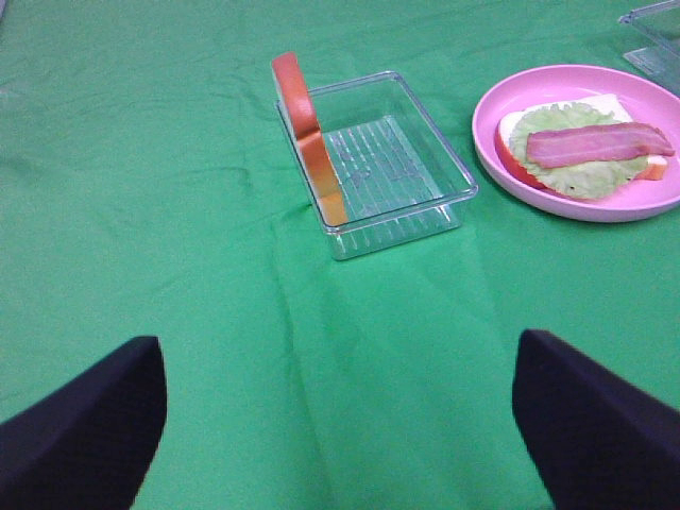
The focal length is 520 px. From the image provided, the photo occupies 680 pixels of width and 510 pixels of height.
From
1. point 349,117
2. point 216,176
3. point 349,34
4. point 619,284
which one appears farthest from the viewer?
point 349,34

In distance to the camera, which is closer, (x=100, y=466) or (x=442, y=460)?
(x=100, y=466)

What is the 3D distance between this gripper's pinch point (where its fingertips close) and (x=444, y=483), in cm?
25.3

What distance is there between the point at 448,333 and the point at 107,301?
0.279 m

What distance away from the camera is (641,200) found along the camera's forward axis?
0.465 metres

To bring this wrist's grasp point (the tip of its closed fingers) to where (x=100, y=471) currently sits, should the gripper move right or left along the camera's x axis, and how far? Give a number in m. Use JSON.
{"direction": "left", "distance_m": 0.041}

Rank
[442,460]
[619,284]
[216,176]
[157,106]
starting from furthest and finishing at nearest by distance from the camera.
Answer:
[157,106]
[216,176]
[619,284]
[442,460]

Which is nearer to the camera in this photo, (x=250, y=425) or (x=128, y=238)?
(x=250, y=425)

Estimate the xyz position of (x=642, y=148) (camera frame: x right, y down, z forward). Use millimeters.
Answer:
(271, -75, 472)

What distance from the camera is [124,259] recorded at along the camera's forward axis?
18.45 inches

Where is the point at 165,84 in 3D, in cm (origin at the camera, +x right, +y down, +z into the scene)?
(-21.2, -18.1, 64.9)

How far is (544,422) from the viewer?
0.106 metres

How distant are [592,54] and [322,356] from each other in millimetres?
494

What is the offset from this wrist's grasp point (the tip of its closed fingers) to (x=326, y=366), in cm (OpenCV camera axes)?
(-0.8, 6.7, 26.6)

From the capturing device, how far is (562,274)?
42.6cm

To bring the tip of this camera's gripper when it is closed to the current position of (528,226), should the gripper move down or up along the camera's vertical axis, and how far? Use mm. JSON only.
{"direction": "up", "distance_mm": 36}

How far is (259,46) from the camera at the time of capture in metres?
0.694

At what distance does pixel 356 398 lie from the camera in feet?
1.211

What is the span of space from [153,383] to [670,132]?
555 millimetres

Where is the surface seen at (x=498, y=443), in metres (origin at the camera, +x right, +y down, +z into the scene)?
(0.105, 0.138, 0.344)

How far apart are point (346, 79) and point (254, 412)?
412 mm

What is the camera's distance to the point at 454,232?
0.462 metres

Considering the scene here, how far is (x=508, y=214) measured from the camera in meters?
0.472

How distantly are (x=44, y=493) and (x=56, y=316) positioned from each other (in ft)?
1.340

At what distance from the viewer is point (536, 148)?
47.8cm

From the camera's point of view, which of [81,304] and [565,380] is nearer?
[565,380]

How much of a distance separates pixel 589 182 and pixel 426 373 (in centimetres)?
22.6
